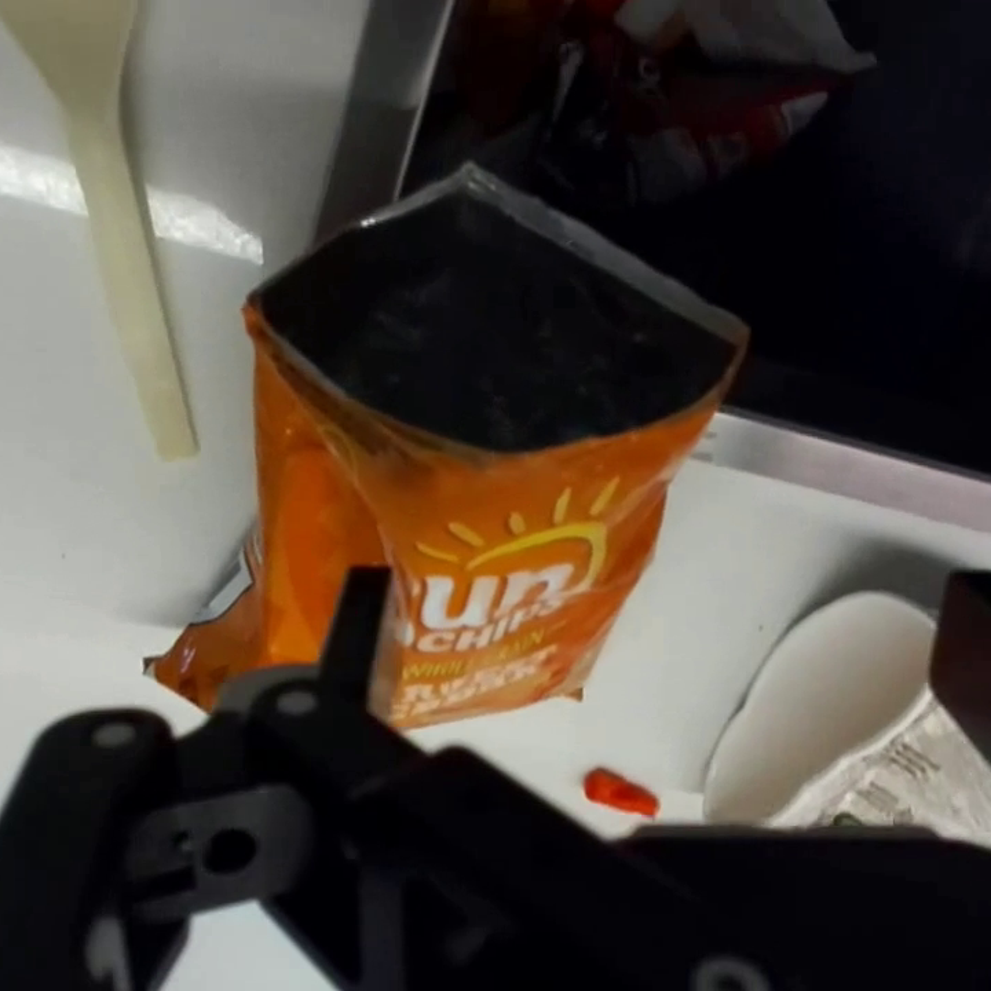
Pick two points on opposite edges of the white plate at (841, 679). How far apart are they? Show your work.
Actual span ≈ 4.1 cm
Edge pixels: (772, 651), (843, 754)
Span in pixels = √((843 - 772)² + (754 - 651)²) = 125 px
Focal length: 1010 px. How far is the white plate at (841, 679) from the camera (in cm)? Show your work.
Distance = focal length × actual span / span in pixels = 1010 × 4.1 / 125 = 33.1 cm
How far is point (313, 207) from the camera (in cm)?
24.9
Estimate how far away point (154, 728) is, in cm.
10.9
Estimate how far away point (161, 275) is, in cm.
25.1
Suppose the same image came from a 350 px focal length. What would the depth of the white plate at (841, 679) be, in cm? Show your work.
Distance = focal length × actual span / span in pixels = 350 × 4.1 / 125 = 11.5 cm
